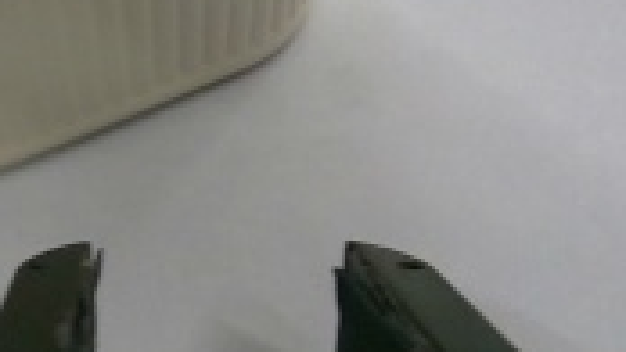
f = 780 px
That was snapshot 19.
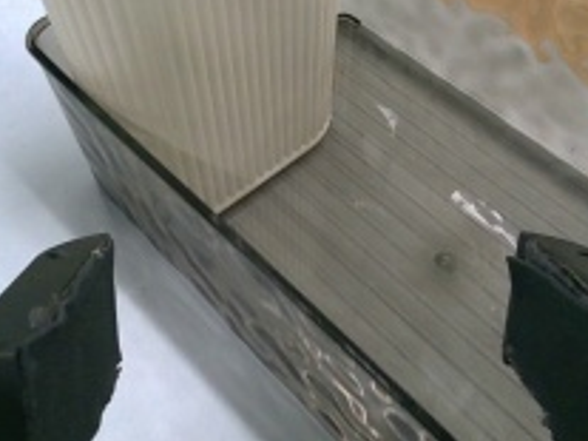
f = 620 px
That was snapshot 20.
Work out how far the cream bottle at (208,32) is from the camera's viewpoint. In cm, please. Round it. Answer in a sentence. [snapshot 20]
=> The cream bottle at (208,32) lies at roughly 18 cm from the camera.
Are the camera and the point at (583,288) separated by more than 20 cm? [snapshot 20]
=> no
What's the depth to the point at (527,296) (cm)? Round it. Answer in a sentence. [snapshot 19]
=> Seen from the camera, the point at (527,296) lies at a depth of 14 cm.
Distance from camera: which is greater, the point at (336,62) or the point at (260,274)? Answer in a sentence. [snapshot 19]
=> Of the pair the point at (336,62) and the point at (260,274), the one farther out is the point at (336,62).
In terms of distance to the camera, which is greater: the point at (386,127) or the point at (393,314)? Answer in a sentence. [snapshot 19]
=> Comparing how far the point at (386,127) and the point at (393,314) are from the camera, the farther is the point at (386,127).
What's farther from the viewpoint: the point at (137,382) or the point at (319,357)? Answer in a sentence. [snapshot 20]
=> As for the point at (137,382) and the point at (319,357), the farther away is the point at (137,382).
